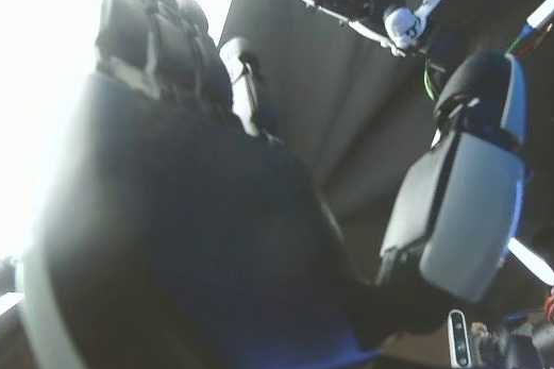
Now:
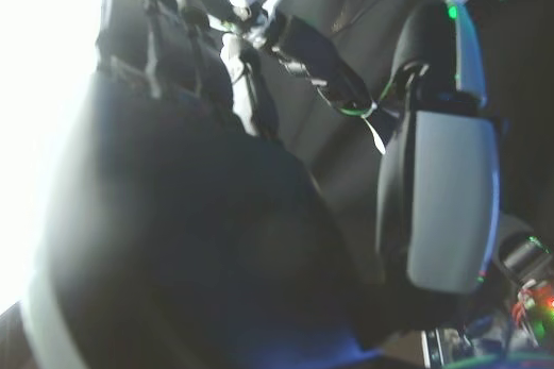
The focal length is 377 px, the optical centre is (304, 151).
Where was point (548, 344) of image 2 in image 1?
out of view
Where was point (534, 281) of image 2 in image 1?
out of view
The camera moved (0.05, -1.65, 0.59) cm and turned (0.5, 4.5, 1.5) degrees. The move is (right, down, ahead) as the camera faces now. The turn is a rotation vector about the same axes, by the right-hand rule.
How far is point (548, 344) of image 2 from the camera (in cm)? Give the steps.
Same point in image 1: out of view, so can't triangulate
Estimated depth ≈ 43.6 cm
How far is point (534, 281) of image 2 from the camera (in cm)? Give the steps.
Same point in image 1: out of view, so can't triangulate
Estimated depth ≈ 47.0 cm
